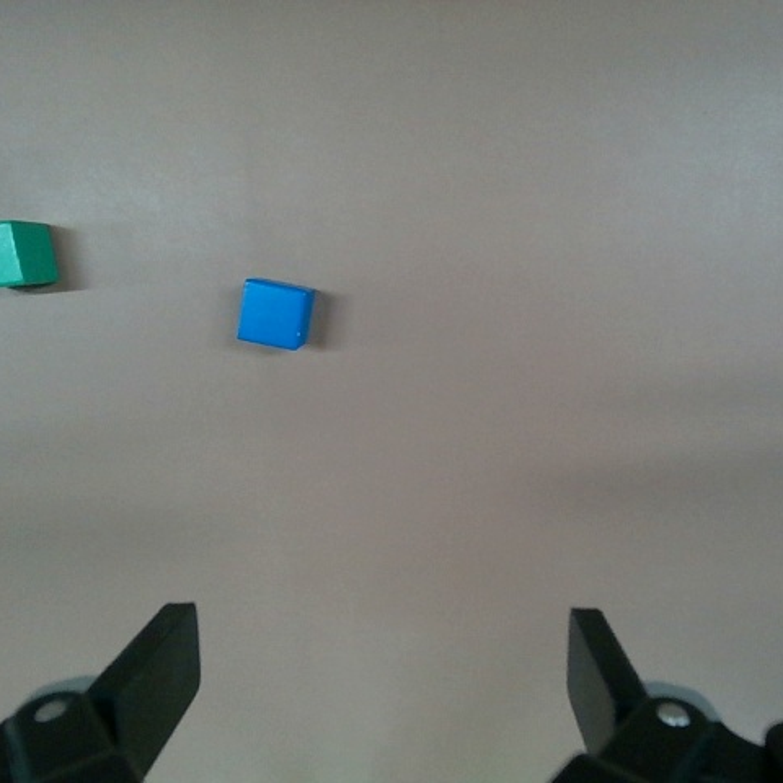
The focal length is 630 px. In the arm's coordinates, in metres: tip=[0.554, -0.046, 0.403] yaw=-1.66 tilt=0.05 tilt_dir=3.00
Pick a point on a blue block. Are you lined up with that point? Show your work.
Blue block: at (276, 309)
Spot straight below the gripper: (416, 385)
Error right in the image ≈ -0.110 m
Error up in the image ≈ 0.071 m
Image right, in the arm's axes = (cos(yaw), sin(yaw)) = (cos(-1.66), sin(-1.66)) = (-0.089, -0.996)
Image up, in the arm's axes = (-sin(yaw), cos(yaw)) = (0.996, -0.089)
Move = error right * image right + error up * image up = -0.110 * (-0.089, -0.996) + 0.071 * (0.996, -0.089) = (0.081, 0.103) m
Target = tip + move = (0.554, -0.046) + (0.081, 0.103) = (0.635, 0.057) m
Distance to move = sqrt(0.081^2 + 0.103^2) = 0.131 m
Lined up (within 0.02 m)? 0.131 >= 0.02, so no
